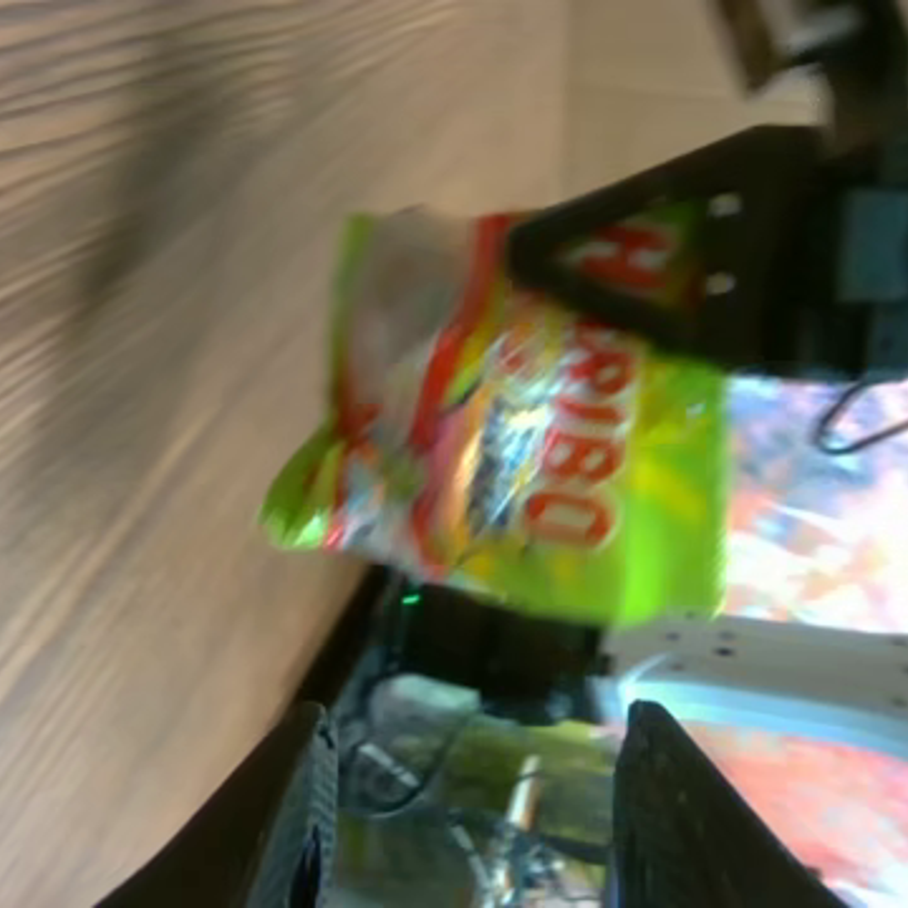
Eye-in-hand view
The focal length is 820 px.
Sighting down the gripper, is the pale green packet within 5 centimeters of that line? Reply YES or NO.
YES
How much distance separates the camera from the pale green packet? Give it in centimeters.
23.5 centimeters
